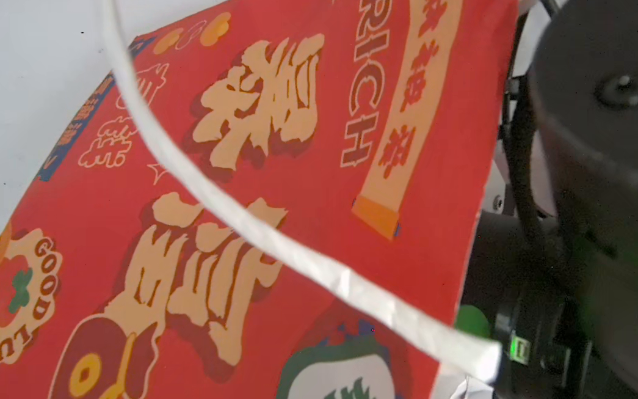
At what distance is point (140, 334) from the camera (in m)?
0.151

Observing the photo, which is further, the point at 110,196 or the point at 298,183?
the point at 110,196

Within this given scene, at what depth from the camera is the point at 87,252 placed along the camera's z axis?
19.3cm

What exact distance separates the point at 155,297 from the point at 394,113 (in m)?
0.104

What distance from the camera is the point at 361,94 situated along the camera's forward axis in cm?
13.6

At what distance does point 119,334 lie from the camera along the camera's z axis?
0.158 metres

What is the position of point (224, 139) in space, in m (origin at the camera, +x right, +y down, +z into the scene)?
(-0.036, -0.021, 0.172)

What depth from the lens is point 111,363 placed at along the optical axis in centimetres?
15.4

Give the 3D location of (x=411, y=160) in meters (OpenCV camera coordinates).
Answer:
(0.025, -0.009, 0.107)

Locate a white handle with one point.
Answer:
(174, 161)

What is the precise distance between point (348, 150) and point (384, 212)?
0.028m

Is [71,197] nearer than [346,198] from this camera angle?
No

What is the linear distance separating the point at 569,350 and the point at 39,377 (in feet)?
0.630

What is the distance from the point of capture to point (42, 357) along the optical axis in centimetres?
17.9

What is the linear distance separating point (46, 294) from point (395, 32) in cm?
18.0

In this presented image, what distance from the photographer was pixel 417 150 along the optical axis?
0.346ft

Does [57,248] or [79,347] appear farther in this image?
[57,248]

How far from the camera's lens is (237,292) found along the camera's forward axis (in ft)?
0.432
